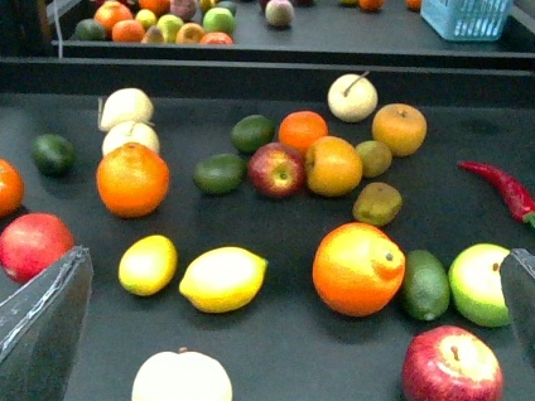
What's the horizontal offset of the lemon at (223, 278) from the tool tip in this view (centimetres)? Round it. 4 centimetres left
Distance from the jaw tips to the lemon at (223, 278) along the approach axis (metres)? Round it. 0.31 metres
